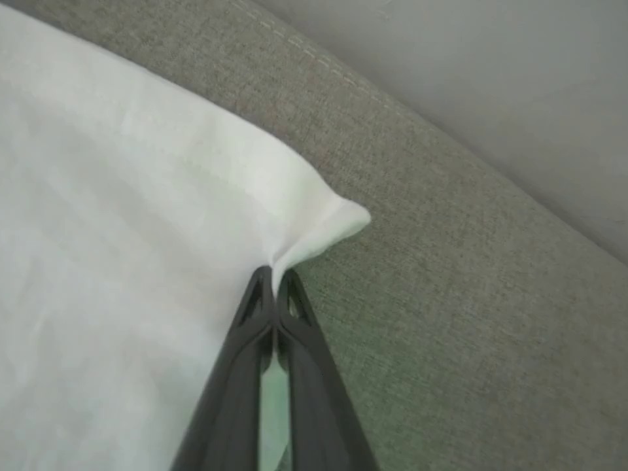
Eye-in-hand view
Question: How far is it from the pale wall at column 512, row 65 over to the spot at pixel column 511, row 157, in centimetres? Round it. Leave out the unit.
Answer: 8

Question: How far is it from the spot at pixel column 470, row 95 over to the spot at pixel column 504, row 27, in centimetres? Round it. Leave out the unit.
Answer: 5

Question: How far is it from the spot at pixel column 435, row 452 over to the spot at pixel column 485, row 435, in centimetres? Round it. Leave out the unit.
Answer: 2

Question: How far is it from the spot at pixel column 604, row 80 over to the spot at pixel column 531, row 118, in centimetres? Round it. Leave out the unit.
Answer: 5

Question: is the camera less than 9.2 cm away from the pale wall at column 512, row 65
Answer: no

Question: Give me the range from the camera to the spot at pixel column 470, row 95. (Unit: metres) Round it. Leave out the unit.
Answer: 0.21

